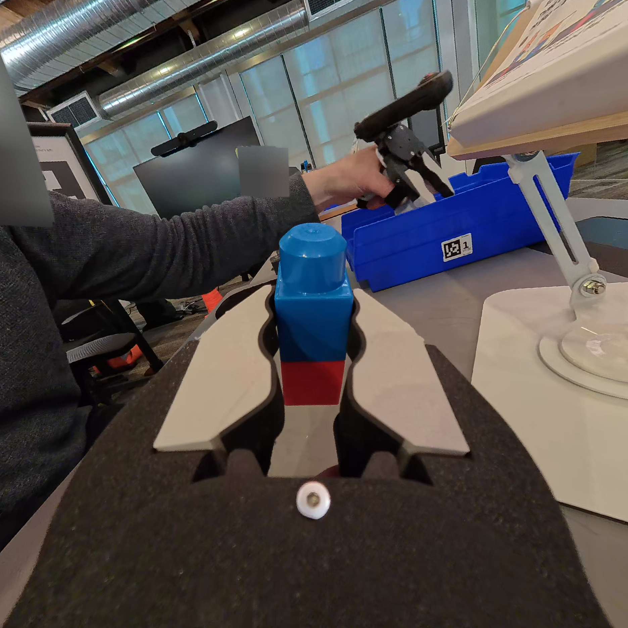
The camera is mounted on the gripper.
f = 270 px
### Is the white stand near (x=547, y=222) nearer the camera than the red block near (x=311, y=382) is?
no

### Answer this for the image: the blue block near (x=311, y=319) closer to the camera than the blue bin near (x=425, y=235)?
yes

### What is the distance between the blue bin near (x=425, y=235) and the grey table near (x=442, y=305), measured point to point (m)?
0.109 m

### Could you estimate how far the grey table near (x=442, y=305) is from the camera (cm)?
32.4 cm

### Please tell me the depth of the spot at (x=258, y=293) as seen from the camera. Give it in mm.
117 mm

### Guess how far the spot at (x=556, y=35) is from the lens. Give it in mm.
155 mm

